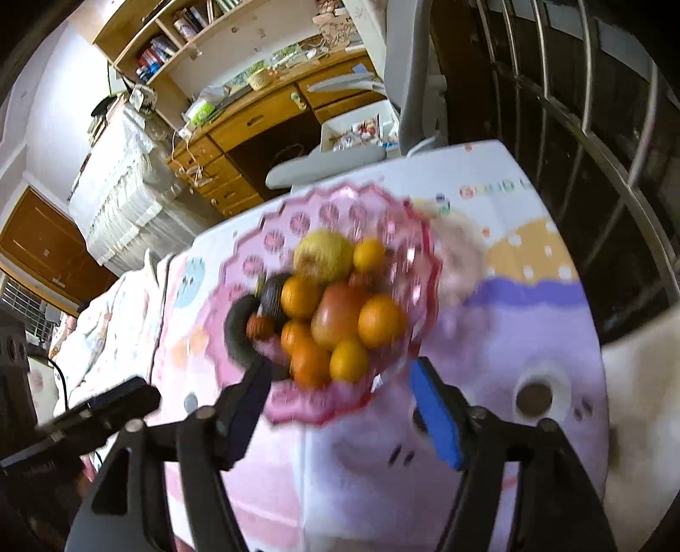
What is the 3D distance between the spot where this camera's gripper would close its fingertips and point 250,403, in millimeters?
52

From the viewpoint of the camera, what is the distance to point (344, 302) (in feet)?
0.760

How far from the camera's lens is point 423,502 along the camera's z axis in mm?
178

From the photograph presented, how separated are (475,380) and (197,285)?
48.9 centimetres

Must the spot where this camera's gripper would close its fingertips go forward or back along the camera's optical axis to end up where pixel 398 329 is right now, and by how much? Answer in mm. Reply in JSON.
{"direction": "forward", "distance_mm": 69}

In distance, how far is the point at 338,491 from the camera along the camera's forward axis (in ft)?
0.699

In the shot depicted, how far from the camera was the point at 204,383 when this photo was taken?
34.9 cm

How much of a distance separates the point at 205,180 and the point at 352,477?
1479 millimetres

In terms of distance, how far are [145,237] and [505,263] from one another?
77.21 inches

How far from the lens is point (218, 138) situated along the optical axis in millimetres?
976

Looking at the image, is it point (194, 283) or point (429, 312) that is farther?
point (194, 283)

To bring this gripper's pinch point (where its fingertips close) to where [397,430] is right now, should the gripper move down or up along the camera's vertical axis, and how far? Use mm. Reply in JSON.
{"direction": "down", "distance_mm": 97}

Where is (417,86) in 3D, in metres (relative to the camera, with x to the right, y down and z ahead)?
(0.127, -0.345, 0.320)

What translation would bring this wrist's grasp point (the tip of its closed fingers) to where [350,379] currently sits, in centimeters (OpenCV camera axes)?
(0.7, 3.5, 7.7)

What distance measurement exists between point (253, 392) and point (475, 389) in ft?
0.665

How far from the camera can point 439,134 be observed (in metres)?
0.456

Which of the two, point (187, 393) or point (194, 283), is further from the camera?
point (194, 283)

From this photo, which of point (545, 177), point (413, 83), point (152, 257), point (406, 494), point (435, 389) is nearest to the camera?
point (435, 389)

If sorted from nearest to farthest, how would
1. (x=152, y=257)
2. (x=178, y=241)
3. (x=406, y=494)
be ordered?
(x=406, y=494) < (x=152, y=257) < (x=178, y=241)

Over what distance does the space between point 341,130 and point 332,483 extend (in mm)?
948

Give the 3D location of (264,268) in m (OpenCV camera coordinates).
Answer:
(-0.105, -0.033, 0.343)

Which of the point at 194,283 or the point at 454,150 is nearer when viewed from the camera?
the point at 454,150

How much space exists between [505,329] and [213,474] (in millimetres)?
259

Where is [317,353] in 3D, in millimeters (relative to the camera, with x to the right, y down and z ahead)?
(-21, 53, 221)

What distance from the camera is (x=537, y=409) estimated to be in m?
0.172

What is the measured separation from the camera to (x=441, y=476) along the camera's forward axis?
18.4 centimetres

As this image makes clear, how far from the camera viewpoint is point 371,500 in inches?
7.76
